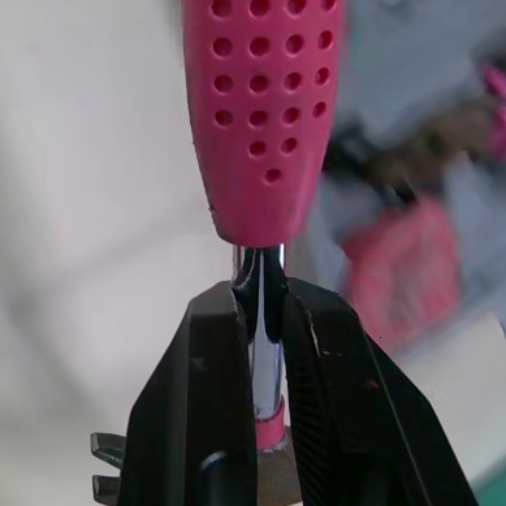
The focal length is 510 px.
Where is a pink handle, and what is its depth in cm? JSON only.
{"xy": [263, 4], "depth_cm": 6.5}
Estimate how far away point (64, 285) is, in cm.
15.8
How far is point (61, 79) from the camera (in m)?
0.136
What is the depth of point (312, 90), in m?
0.072
